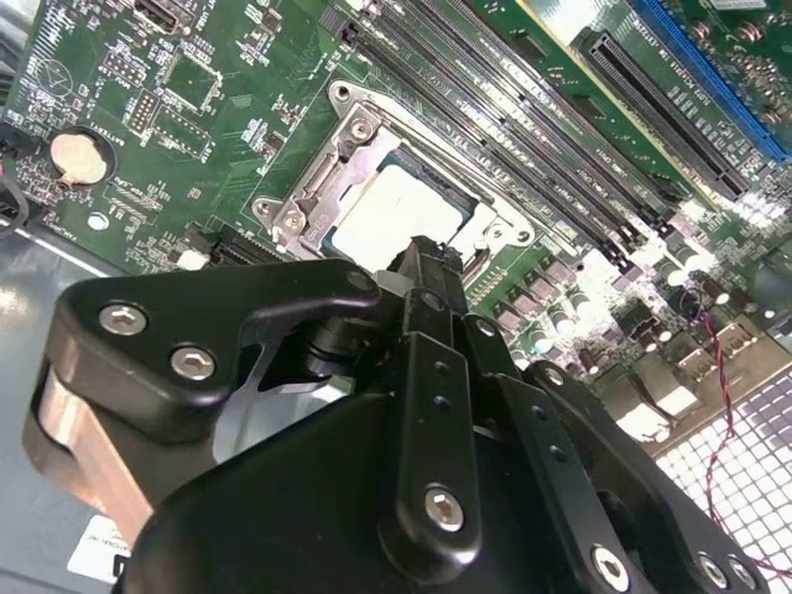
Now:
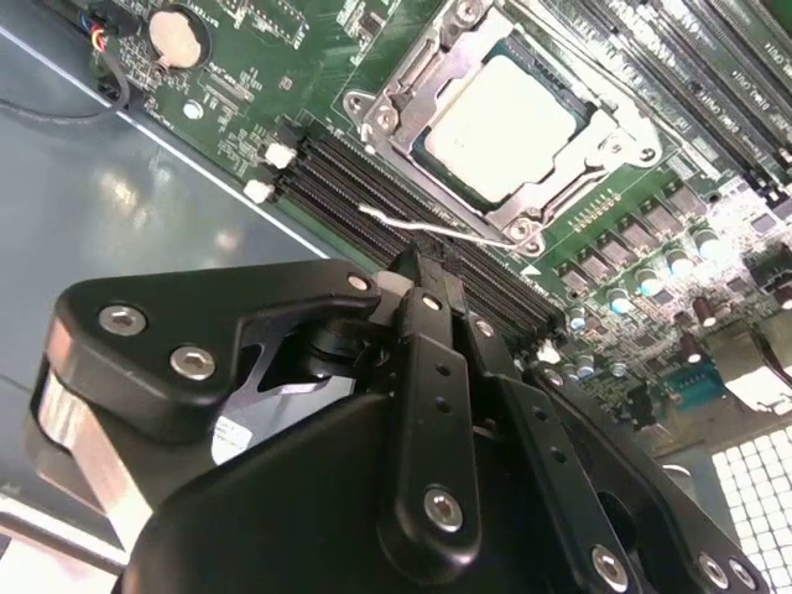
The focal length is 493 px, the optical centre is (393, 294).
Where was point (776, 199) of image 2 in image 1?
[626, 266]
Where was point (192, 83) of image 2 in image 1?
[96, 196]
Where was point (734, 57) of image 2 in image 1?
[576, 159]
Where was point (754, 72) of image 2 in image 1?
[592, 170]
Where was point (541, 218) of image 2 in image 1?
hidden
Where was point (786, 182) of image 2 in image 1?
[630, 252]
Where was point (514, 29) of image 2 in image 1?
[401, 142]
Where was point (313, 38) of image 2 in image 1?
[220, 154]
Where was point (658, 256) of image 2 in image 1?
[545, 319]
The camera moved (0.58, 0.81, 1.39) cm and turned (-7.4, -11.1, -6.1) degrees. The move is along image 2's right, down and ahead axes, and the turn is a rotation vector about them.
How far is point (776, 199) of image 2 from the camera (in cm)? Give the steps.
In image 1: (626, 266)
Lens distortion: small
Corrected for the turn = (626, 266) rotated by (7.4, 11.1, 6.1) degrees = (766, 228)
Shift in y = 228 - 199 = 29 px
Pixels from centre = 228 - 294 = -66 px
Depth = (focal length · move down - pixels from centre · move ahead) / shift = (493 · 0.81 - (-66) · 1.39) / 29 = (399.33 - (-91.74)) / 29 = 491.07 / 29 = 16.9 cm
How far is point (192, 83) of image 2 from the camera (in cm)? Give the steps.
In image 1: (96, 196)
Lens distortion: small
Corrected for the turn = (96, 196) rotated by (7.4, 11.1, 6.1) degrees = (220, 115)
Shift in y = 115 - 83 = 32 px
Pixels from centre = 115 - 294 = -179 px
Depth = (focal length · move down - pixels from centre · move ahead) / shift = (493 · 0.81 - (-179) · 1.39) / 32 = (399.33 - (-248.81)) / 32 = 648.14 / 32 = 20.3 cm
